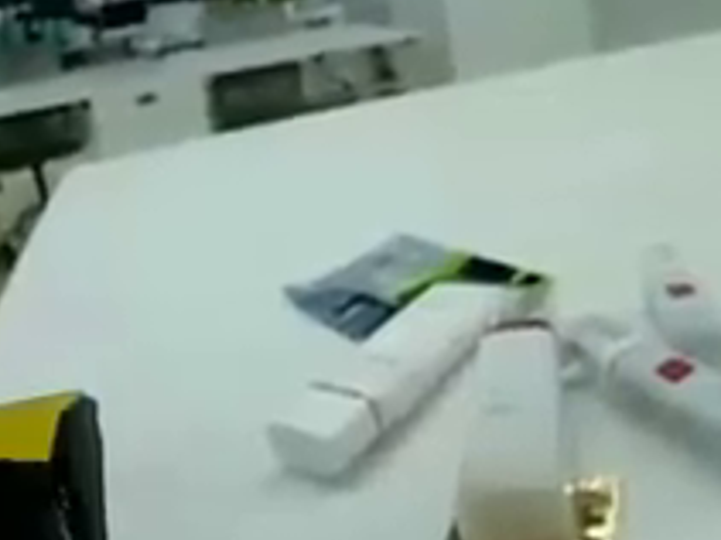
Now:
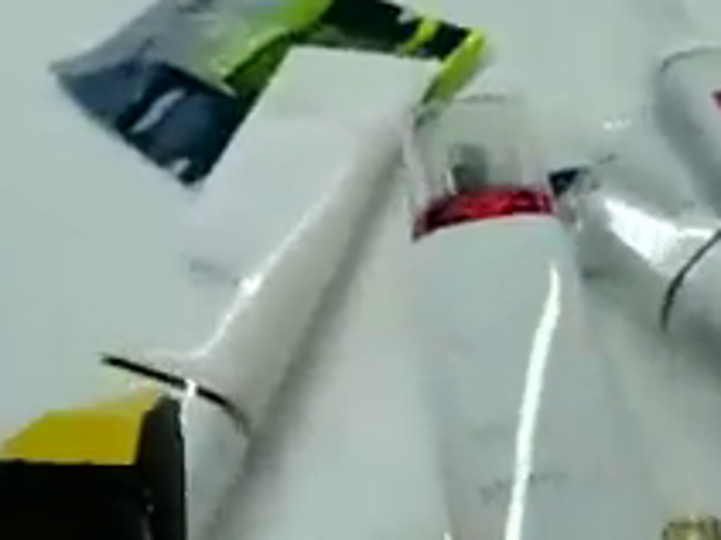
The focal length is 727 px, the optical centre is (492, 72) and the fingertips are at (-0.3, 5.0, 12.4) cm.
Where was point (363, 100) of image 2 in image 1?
[471, 304]
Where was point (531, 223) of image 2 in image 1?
[536, 331]
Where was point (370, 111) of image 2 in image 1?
[474, 308]
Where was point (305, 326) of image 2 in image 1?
[419, 396]
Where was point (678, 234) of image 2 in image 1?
[619, 343]
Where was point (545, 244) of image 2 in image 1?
[539, 338]
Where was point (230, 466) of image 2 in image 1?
[367, 437]
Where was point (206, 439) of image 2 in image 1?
[354, 420]
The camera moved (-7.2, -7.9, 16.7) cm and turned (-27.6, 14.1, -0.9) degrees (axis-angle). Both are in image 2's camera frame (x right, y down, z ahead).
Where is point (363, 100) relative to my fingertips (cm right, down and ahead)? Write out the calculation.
In image 1: (471, 304)
Lens distortion: too large to triangulate
Estimated depth ≈ 24.7 cm
Right of the camera = (x - centre x) · depth / focal length = (363 - 492) · 24.7 / 727 = -4.4 cm
Down from the camera = (y - centre y) · depth / focal length = (100 - 72) · 24.7 / 727 = 1.0 cm
Offset = (right, down, depth) - fingertips = (-4.4, 1.0, 24.7) - (-0.3, 5.0, 12.4) = (-4.1, -4.0, 12.3) cm
Between the fingers? no
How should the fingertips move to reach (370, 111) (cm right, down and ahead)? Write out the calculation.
In image 1: (474, 308)
Lens distortion: too large to triangulate
Estimated depth ≈ 24.2 cm
Right of the camera = (x - centre x) · depth / focal length = (370 - 492) · 24.2 / 727 = -4.1 cm
Down from the camera = (y - centre y) · depth / focal length = (111 - 72) · 24.2 / 727 = 1.3 cm
Offset = (right, down, depth) - fingertips = (-4.1, 1.3, 24.2) - (-0.3, 5.0, 12.4) = (-3.8, -3.7, 11.8) cm
Between the fingers? no
